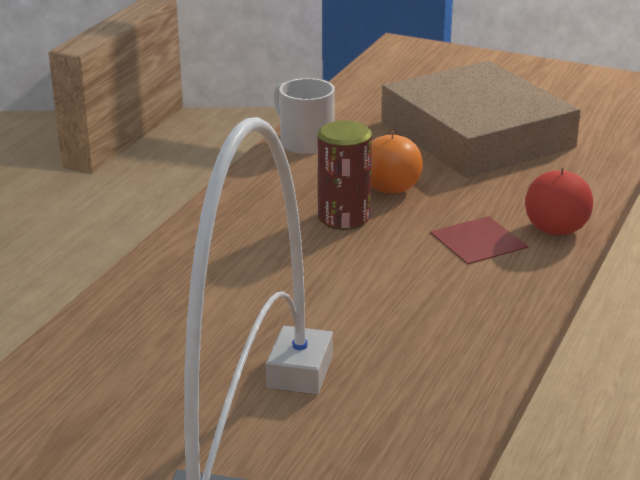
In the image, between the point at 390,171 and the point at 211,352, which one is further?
the point at 390,171

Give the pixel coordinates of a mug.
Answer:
[303, 112]

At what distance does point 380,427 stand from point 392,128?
0.694m

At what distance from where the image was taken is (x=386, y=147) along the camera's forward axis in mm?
1632

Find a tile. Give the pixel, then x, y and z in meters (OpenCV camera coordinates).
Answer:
[478, 240], at (0.193, 0.001, 1.558)

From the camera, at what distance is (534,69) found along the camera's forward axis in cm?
204.1

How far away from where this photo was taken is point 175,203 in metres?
3.563

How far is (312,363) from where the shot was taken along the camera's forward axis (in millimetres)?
1280

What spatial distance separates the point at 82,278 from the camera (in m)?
3.215

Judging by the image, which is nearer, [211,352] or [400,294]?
[211,352]

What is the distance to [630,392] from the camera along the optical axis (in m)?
2.790

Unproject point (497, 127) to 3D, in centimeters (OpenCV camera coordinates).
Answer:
(23.7, -15.0, 171.1)

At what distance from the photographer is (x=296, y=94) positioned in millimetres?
1808

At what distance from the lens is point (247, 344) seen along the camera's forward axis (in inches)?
41.26

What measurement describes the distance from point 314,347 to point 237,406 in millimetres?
99

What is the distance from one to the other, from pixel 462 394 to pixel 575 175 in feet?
1.273

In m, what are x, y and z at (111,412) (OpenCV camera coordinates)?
(-0.206, 0.170, 1.267)

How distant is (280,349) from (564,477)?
1397 mm

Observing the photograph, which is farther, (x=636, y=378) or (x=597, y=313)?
(x=597, y=313)
